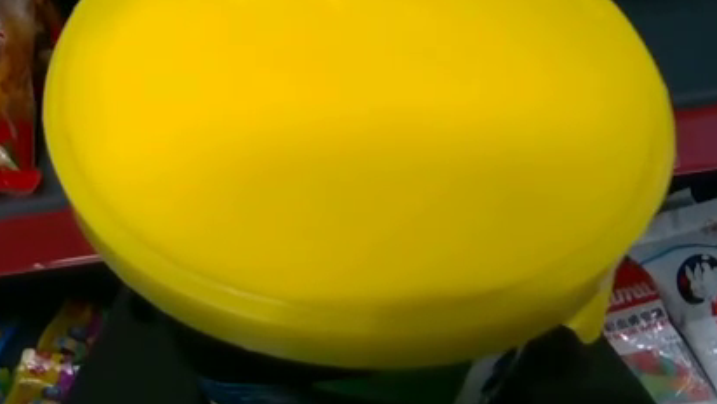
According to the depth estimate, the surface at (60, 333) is 79 centimeters from the camera.
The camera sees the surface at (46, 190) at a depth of 38 centimeters.
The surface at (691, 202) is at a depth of 78 centimeters.
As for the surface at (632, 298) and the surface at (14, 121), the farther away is the surface at (632, 298).
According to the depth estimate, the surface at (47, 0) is 50 centimeters from the camera.
